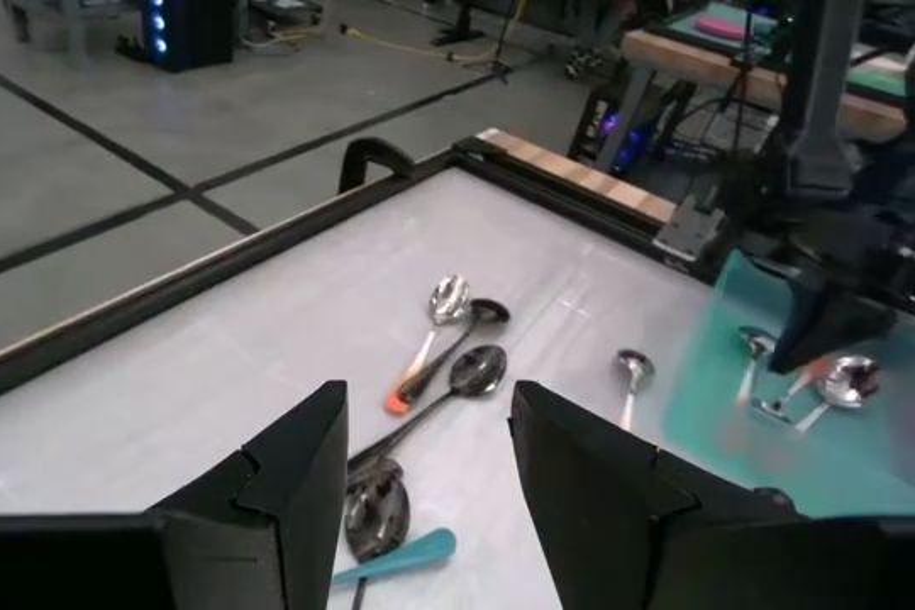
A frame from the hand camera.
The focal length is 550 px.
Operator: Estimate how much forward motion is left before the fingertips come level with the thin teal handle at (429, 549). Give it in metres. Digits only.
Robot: 0.162
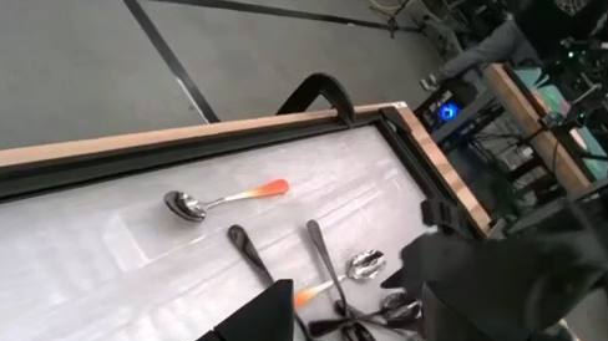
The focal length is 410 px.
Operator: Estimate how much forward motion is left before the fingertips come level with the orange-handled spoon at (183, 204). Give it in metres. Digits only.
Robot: 0.256
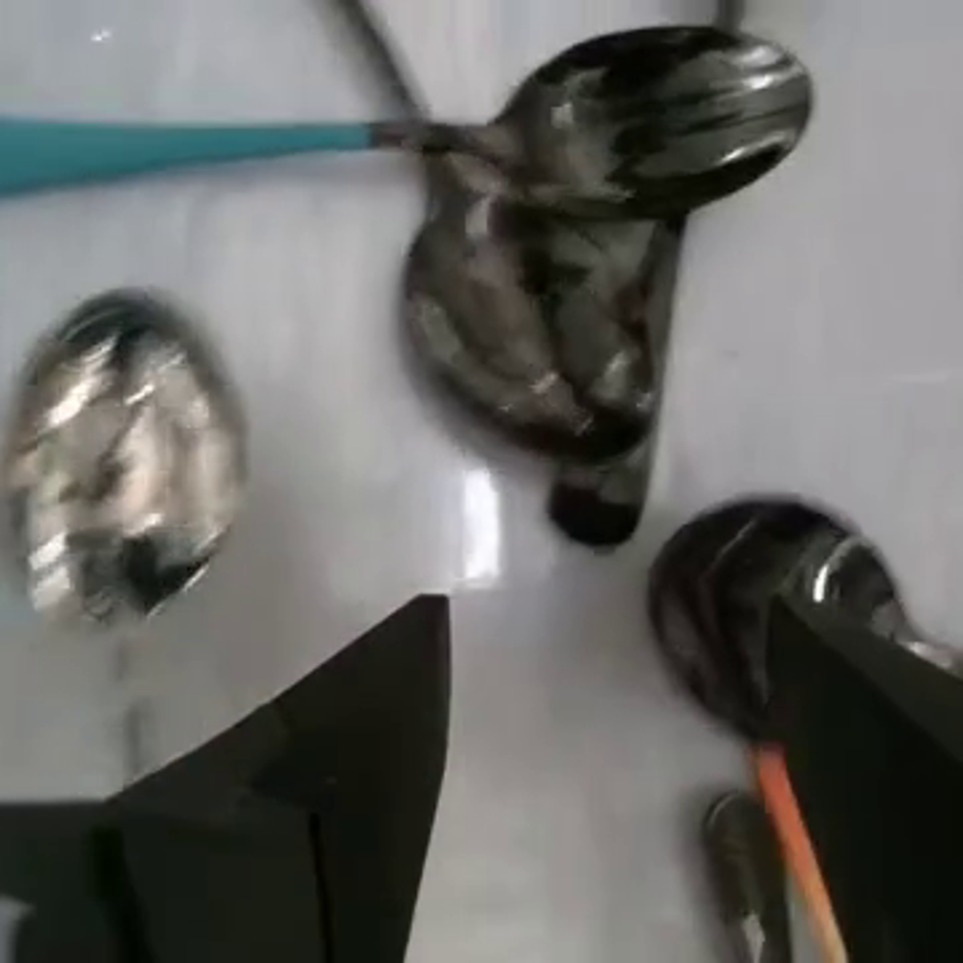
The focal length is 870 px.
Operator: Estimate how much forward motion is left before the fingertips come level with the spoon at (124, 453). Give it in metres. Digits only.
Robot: 0.038
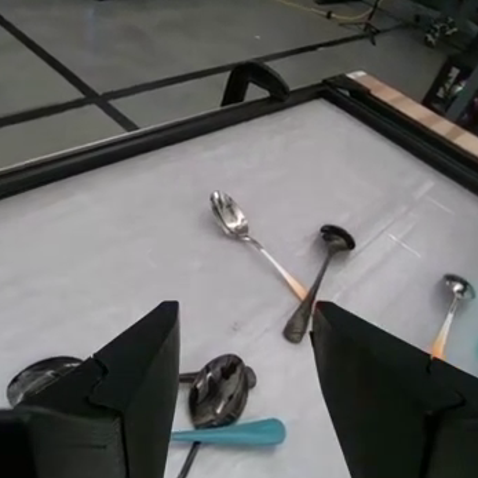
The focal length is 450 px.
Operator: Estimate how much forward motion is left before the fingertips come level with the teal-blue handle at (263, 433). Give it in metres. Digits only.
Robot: 0.140
